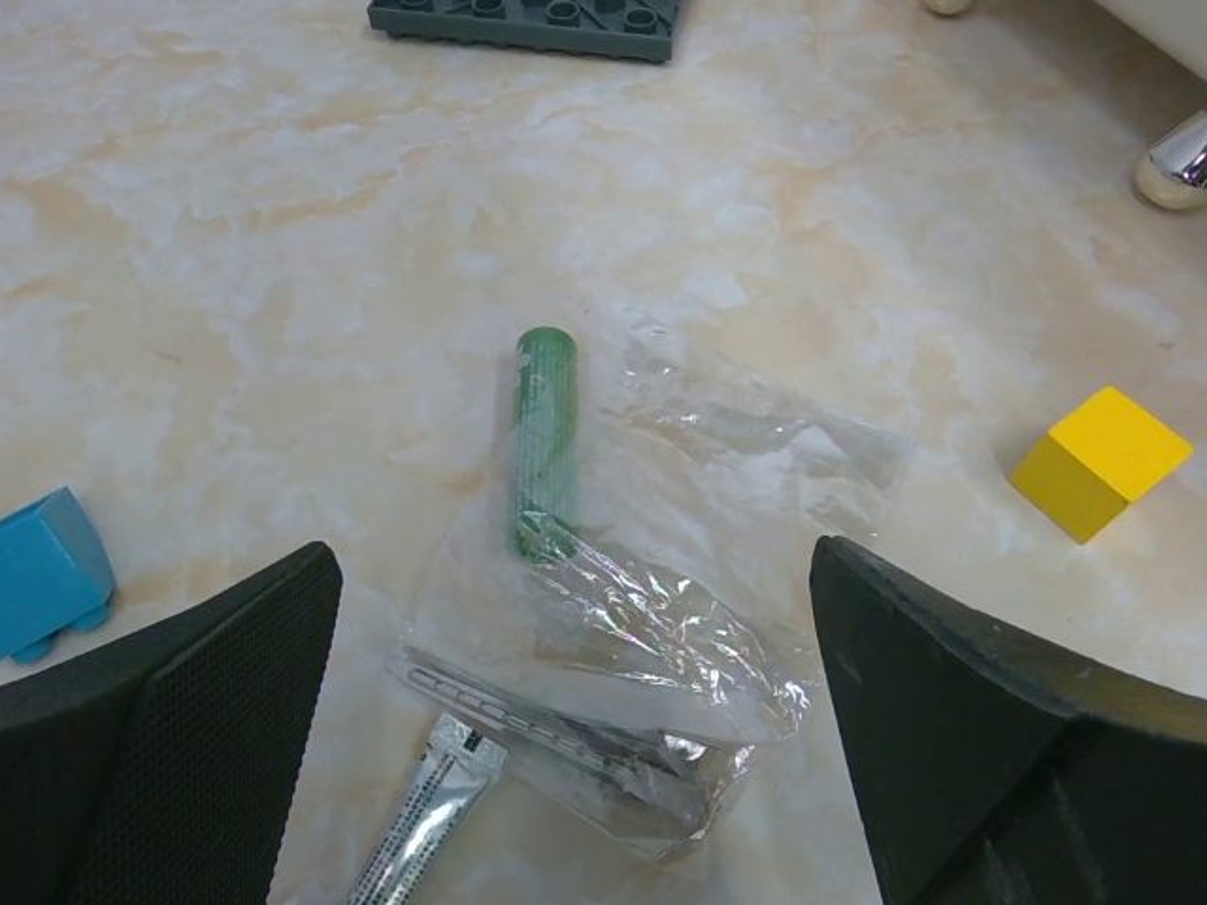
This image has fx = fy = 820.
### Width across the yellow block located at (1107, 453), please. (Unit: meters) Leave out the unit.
0.034

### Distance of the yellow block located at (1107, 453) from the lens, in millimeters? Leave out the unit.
198

